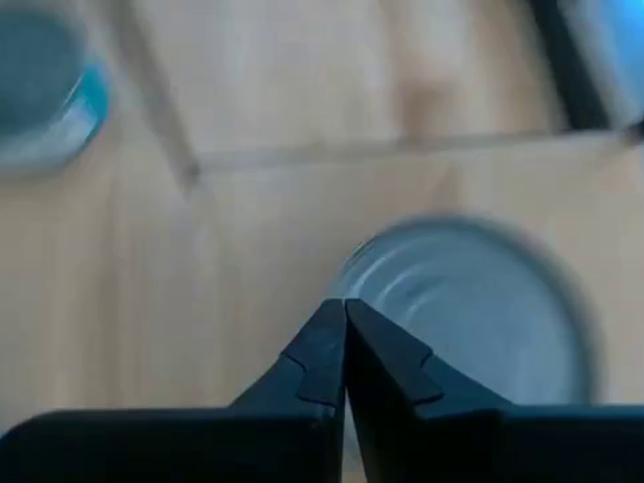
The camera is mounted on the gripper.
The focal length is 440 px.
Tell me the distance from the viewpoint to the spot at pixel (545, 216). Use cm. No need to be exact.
approx. 18 cm
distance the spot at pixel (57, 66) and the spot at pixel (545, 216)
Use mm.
approx. 232 mm
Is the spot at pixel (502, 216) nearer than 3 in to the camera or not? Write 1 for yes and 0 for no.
0
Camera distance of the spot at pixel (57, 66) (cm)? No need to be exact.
approx. 20 cm
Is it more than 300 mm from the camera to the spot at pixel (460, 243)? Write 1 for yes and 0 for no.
0
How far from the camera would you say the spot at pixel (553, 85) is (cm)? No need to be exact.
approx. 26 cm
